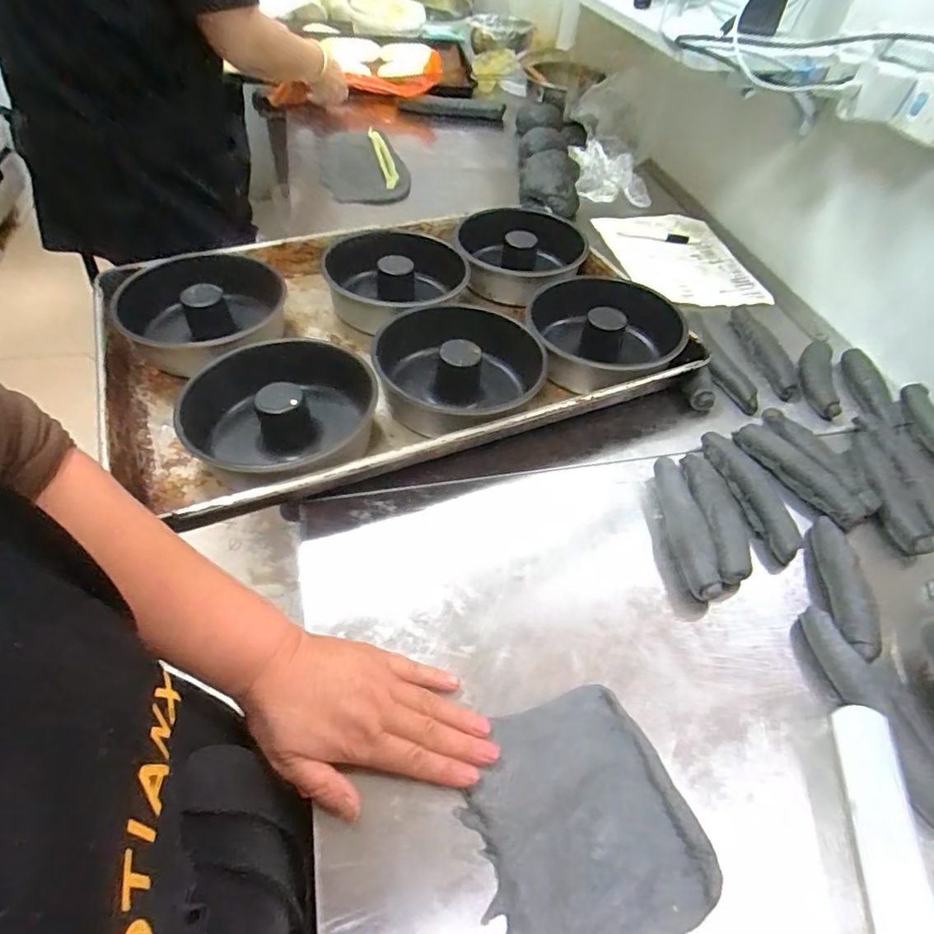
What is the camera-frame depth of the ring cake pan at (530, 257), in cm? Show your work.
Edges: (458, 246), (588, 246)
Actual span parallel to the image plane ≈ 17.5 cm
Span in the image = 588 - 458 = 130 px
Focal length ≈ 540 px
Depth = focal length × actual span / span in the image = 540 × 17.5 / 130 = 72.7 cm
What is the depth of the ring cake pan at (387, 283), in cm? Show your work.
Edges: (334, 310), (461, 255)
Actual span parallel to the image plane ≈ 17.2 cm
Span in the image = √((461 - 334)² + (310 - 255)²) = 138 px
Depth = focal length × actual span / span in the image = 540 × 17.2 / 138 = 67.3 cm
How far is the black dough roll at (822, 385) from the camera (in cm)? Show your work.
Edges: (813, 340), (826, 421)
Actual span parallel to the image plane ≈ 9.7 cm
Span in the image = √((826 - 813)² + (421 - 340)²) = 82 px
Depth = focal length × actual span / span in the image = 540 × 9.7 / 82 = 63.9 cm
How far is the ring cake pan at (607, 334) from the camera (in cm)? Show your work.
Edges: (527, 326), (688, 326)
Actual span parallel to the image plane ≈ 18.3 cm
Span in the image = 688 - 527 = 161 px
Depth = focal length × actual span / span in the image = 540 × 18.3 / 161 = 61.4 cm
